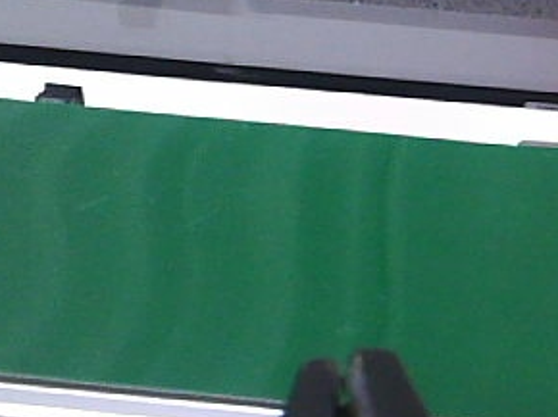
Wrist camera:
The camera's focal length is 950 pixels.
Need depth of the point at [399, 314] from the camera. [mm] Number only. 278
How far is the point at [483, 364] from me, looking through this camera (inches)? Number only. 10.2
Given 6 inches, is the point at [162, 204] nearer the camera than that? No
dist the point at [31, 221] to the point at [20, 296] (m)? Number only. 0.039
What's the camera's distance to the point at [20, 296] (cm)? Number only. 28.5
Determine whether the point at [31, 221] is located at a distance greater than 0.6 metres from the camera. No
